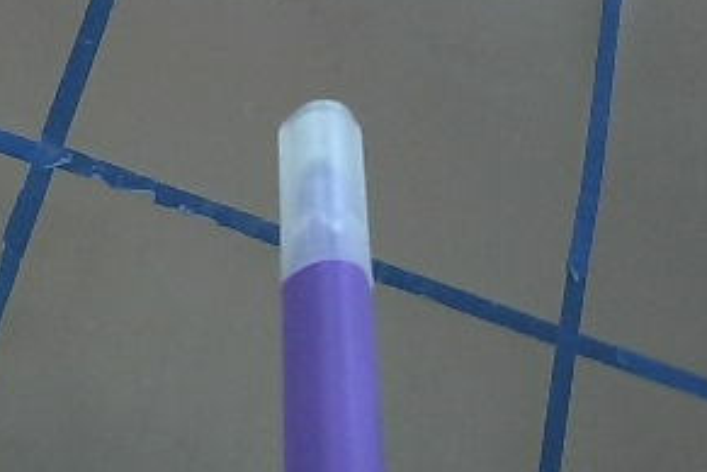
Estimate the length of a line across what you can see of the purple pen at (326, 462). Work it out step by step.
Physical size ≈ 1.5 cm
Endpoints: (285, 465), (384, 458)
Apparent size = sqrt((384 - 285)^2 + (465 - 458)^2) = 99 px
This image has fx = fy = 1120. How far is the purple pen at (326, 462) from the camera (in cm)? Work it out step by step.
Depth = focal length * physical size / apparent size = 1120 * 1.5 / 99 = 17.0 cm
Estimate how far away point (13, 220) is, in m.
0.45
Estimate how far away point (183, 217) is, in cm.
46.8
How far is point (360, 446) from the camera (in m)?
0.17
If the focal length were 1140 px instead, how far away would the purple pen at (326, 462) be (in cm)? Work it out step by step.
Depth = focal length * physical size / apparent size = 1140 * 1.5 / 99 = 17.3 cm
